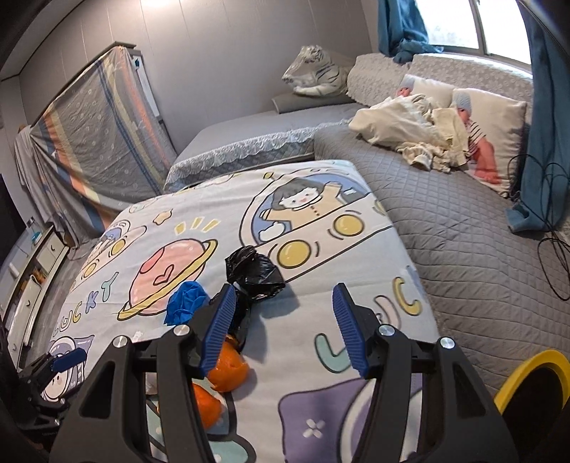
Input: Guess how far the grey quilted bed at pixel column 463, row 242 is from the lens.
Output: ~38 centimeters
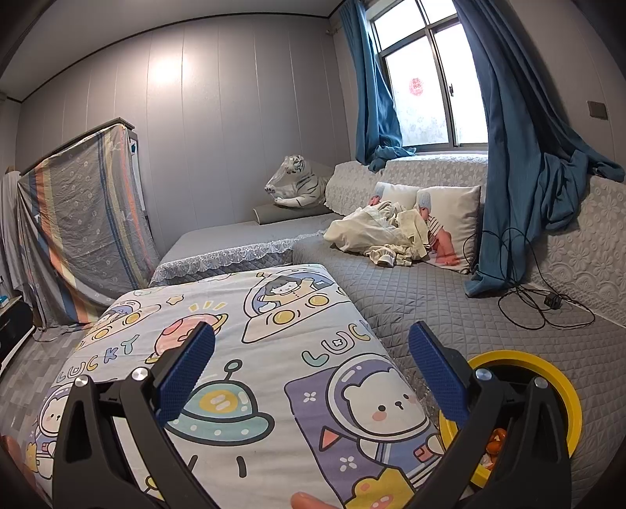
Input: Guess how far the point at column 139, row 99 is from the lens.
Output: ~160 centimeters
